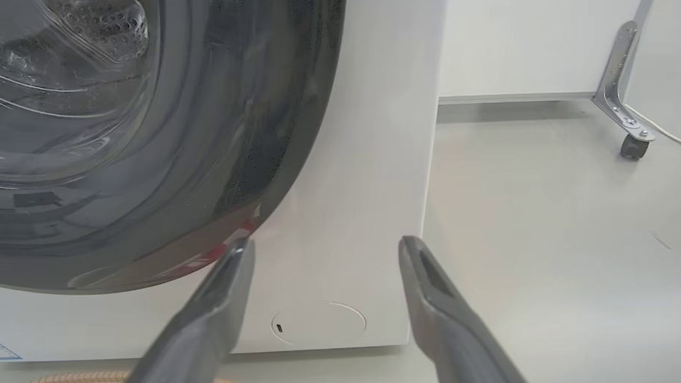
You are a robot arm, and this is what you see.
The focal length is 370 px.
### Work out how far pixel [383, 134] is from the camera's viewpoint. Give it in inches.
Roughly 11.1 inches.

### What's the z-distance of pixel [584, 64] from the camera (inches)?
About 35.6 inches.

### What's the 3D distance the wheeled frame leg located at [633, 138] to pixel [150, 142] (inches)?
It comes to 37.3 inches.

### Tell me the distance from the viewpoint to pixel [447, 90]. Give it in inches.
The camera is 37.1 inches from pixel [447, 90].

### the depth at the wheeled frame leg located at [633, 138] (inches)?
Around 31.9 inches.

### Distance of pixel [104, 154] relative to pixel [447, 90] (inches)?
I'd say 32.4 inches.

